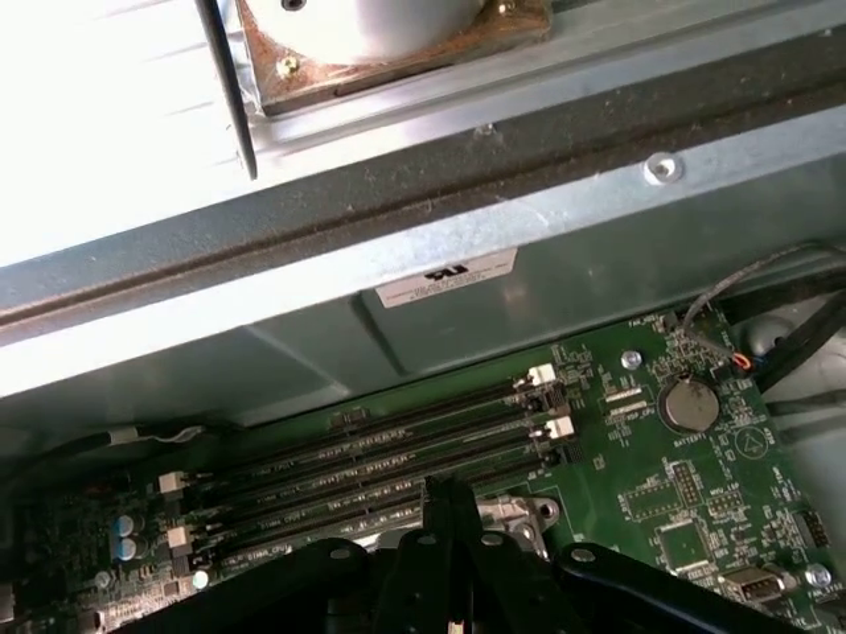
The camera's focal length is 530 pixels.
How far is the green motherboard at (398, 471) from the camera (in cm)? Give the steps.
Real size ≈ 26.9 cm
Edge pixels: (130, 471), (792, 471)
Apparent size = 792 - 130 = 662 px
Distance = focal length × real size / apparent size = 530 × 26.9 / 662 = 21.5 cm
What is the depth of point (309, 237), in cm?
7.4
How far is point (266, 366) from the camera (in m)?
0.161
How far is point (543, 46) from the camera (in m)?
0.269
